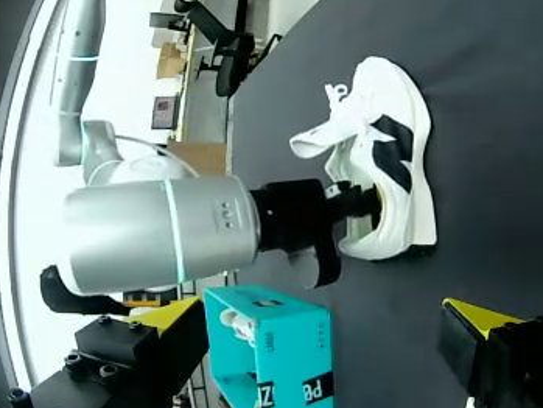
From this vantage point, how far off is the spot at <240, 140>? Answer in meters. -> Around 1.113 m.
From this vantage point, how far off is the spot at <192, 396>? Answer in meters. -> Around 2.793 m.
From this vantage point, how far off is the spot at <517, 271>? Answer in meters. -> Around 0.273 m.
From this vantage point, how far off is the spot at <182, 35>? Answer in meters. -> Around 3.247 m.
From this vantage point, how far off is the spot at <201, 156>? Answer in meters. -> Around 2.646 m.
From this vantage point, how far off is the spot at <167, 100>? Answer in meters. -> Around 3.150 m.
